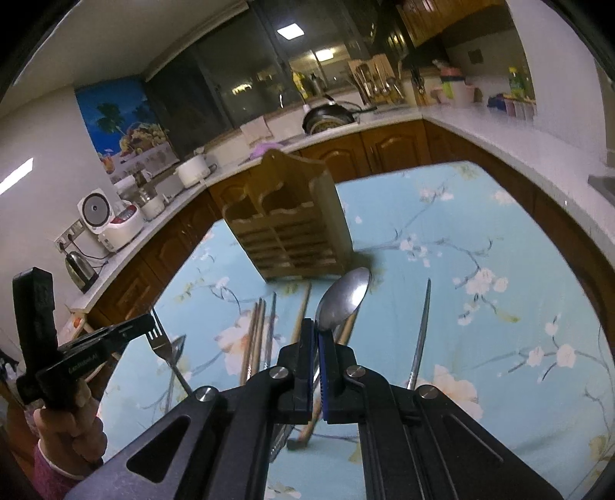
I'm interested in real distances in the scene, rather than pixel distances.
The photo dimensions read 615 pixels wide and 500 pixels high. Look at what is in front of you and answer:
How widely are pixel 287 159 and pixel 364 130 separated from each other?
1.022 metres

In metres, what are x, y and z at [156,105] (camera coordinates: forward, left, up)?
(1.624, 1.601, 1.635)

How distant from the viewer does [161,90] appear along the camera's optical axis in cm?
155.8

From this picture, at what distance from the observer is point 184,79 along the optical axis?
151.0 centimetres

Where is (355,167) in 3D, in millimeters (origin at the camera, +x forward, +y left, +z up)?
(1236, -246, 542)

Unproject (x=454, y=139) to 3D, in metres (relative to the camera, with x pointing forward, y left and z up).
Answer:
(0.650, -0.515, 0.447)

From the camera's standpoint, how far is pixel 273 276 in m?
0.367

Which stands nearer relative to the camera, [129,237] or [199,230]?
[129,237]

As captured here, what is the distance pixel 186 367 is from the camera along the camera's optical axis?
0.948ft

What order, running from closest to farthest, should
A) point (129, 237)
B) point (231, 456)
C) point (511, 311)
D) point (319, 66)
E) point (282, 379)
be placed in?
point (231, 456)
point (282, 379)
point (511, 311)
point (129, 237)
point (319, 66)

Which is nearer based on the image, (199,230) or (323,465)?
(323,465)

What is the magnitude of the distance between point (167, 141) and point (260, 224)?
240.4 cm

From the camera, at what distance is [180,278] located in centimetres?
52.2

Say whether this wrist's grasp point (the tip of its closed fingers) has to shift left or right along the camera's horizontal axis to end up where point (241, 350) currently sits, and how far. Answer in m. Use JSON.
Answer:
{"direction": "left", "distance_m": 0.093}

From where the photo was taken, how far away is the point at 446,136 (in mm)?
725

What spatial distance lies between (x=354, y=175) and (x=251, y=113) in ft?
3.941

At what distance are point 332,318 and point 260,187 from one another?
278 millimetres

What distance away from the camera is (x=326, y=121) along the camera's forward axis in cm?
117.0

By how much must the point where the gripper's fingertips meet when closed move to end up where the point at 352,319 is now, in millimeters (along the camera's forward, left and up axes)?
(132, -45, -27)

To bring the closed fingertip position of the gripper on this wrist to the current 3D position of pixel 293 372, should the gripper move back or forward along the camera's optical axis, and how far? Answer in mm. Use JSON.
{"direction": "back", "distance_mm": 47}

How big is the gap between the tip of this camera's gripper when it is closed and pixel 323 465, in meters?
0.135

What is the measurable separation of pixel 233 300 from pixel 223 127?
2078 millimetres

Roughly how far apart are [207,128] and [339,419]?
8.005 ft

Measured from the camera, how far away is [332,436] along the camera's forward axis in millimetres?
166

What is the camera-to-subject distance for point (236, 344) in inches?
11.61

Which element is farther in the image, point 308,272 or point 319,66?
point 319,66

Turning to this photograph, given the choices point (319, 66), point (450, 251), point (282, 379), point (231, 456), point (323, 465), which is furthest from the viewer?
point (319, 66)
